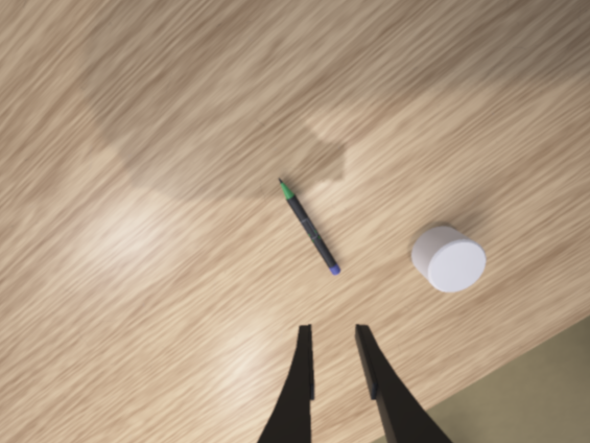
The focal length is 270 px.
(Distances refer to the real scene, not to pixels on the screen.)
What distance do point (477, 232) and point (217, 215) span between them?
20.6 cm

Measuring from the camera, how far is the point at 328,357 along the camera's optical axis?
10.01 inches

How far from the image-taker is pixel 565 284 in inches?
9.58

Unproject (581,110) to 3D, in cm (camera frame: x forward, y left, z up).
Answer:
(19.2, -20.3, 7.9)

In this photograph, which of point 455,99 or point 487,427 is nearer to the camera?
point 455,99

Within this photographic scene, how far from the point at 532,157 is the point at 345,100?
0.148 metres

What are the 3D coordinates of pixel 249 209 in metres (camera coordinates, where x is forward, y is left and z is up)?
(0.201, 0.033, 0.009)

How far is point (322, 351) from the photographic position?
251mm

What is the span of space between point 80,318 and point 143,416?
0.391ft

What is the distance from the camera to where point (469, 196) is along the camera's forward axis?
0.209 m

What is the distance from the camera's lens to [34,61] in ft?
0.535

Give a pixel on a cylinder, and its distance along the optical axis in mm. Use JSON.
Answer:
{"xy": [448, 258], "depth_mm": 192}

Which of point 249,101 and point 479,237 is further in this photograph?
point 479,237

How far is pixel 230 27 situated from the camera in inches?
6.42

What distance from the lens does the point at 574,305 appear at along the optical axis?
0.828 ft

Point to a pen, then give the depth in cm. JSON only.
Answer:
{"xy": [310, 229], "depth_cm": 20.1}

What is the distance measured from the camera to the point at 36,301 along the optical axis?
215 millimetres

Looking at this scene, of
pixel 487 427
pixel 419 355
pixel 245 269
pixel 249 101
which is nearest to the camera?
pixel 249 101

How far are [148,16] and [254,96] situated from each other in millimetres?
70
